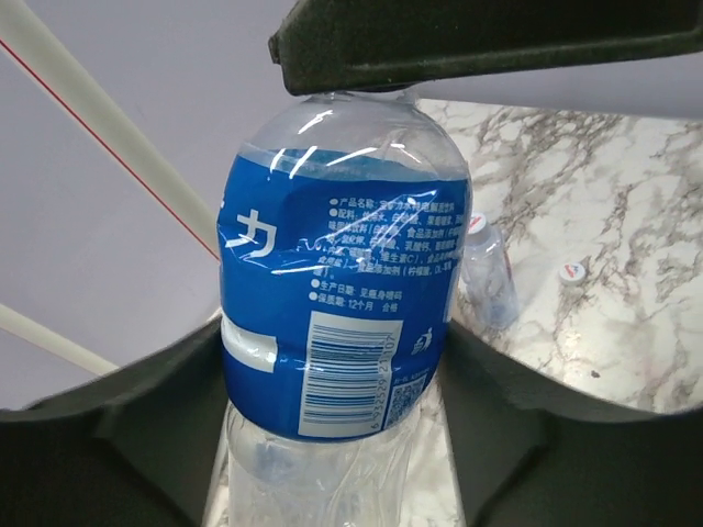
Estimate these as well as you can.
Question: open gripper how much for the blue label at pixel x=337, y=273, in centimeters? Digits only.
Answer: 6

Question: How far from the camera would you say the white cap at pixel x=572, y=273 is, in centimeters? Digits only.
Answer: 56

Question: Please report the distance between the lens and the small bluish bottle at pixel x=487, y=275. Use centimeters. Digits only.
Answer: 48

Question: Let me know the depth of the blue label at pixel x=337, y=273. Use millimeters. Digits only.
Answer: 99

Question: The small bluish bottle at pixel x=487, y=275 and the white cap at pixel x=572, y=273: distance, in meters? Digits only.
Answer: 0.16

